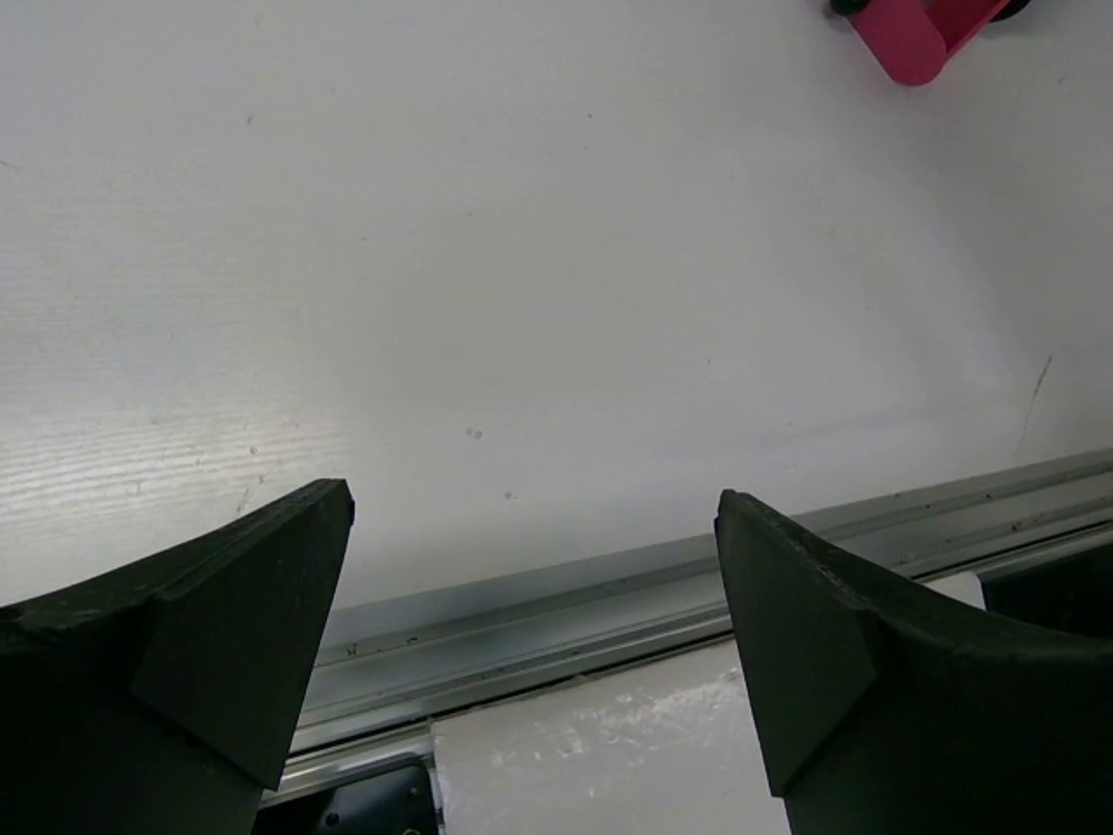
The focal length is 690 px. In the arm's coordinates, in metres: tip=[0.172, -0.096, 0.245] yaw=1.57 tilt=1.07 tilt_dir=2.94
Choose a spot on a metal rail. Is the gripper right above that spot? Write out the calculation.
Metal rail: pixel (574, 609)
Spot straight below the gripper: (397, 516)
Gap right in the image ≈ 0.107 m
Gap up in the image ≈ -0.053 m
Image right, in the arm's axes = (cos(yaw), sin(yaw)) = (cos(1.57), sin(1.57)) = (0.001, 1.000)
Image up, in the arm's axes = (-sin(yaw), cos(yaw)) = (-1.000, 0.001)
Move = gap right · image right + gap up · image up = 0.107 · (0.001, 1.000) + (-0.053) · (-1.000, 0.001) = (0.053, 0.107) m
Goal = tip + move = (0.172, -0.096) + (0.053, 0.107) = (0.225, 0.011) m
Length of the move = √(0.053² + 0.107²) = 0.119 m
Lined up (within 0.02 m)? 0.119 ≥ 0.02, so no
